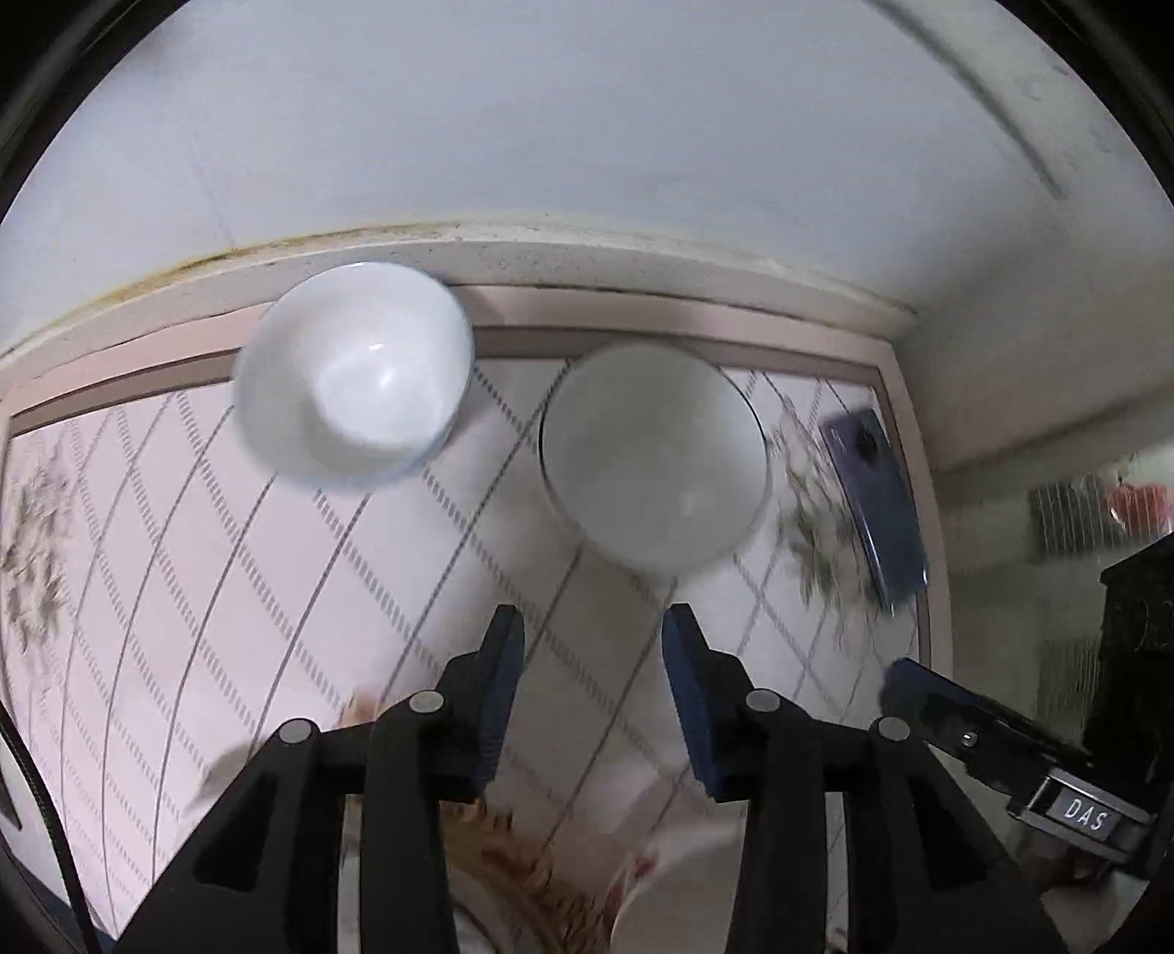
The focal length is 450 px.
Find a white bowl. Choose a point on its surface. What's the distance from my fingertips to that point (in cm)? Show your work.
Where the fingertips would meet: pixel (589, 614), depth ~ 13.1 cm
White bowl: pixel (650, 445), depth ~ 26.8 cm
Ahead = object depth - fingertip depth = 26.8 - 13.1 = 13.7 cm
Right of the fingertips ~ 3.6 cm
Down from the fingertips ~ -6.6 cm
Straight-line distance = sqrt(ahead**2 + right**2 + down**2) = sqrt(13.7**2 + 3.6**2 + (-6.6)**2) = 15.6 cm
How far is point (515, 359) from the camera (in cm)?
25.9
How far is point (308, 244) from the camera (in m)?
0.199
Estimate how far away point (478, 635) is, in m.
0.221
